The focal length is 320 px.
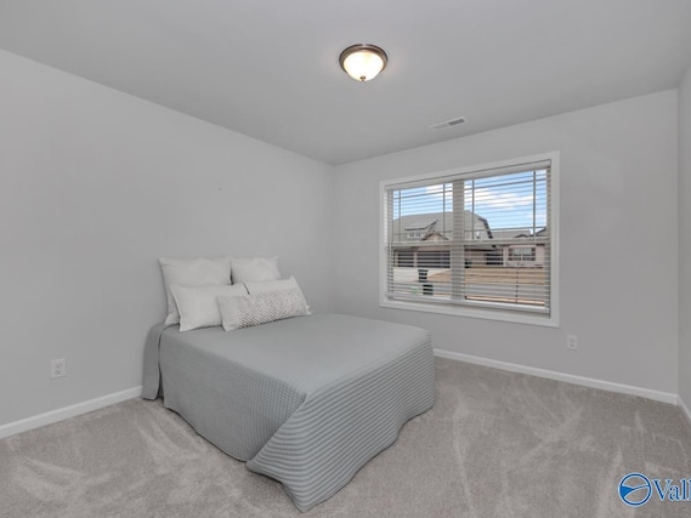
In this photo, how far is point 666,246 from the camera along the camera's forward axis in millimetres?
2277

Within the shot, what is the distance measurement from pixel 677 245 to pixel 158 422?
384 centimetres

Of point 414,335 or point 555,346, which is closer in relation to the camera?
point 414,335

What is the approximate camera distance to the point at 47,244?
85.2 inches

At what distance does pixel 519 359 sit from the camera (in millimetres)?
2919

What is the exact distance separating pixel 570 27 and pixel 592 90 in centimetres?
88

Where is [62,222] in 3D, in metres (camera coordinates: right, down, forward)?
(-1.90, -0.25, 2.22)

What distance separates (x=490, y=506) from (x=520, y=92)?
2.62 metres

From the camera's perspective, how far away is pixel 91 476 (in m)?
1.64

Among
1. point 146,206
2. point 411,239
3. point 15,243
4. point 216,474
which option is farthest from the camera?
point 411,239

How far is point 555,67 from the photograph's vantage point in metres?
2.03

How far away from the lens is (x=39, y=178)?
2.13 m

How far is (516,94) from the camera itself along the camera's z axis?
7.78ft

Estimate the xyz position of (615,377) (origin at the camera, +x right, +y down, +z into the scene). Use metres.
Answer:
(2.16, 0.95, 2.48)

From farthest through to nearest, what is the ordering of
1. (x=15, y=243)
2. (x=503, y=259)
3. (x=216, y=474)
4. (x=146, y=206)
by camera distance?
(x=503, y=259), (x=146, y=206), (x=15, y=243), (x=216, y=474)

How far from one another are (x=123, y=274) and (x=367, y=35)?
7.81ft

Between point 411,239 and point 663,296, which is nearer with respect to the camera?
point 663,296

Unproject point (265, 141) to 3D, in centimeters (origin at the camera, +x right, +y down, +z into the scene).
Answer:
(-85, -126, 345)

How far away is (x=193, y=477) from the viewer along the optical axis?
1.61 meters

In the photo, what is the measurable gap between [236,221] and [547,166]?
2.96 metres

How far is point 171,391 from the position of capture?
227 cm

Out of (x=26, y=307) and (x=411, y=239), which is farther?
(x=411, y=239)

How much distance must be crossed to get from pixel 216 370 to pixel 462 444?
1.49 m
